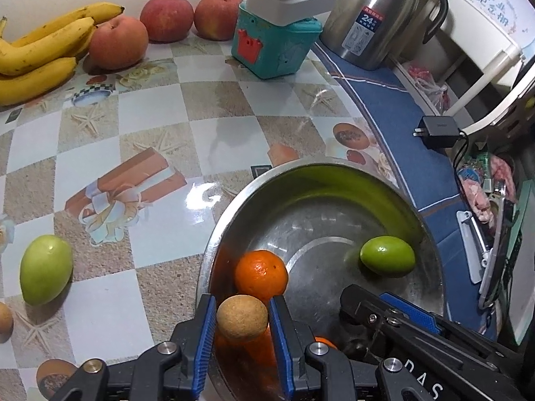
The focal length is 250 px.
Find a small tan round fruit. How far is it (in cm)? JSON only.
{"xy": [242, 318], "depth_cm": 11.6}
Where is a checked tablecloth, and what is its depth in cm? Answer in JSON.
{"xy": [154, 121], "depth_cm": 20.7}
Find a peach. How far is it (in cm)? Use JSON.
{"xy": [118, 43], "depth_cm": 18.3}
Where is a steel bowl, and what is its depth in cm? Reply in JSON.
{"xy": [315, 177], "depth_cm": 19.7}
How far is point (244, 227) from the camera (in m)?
0.17
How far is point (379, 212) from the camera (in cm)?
21.6
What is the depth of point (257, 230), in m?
0.19
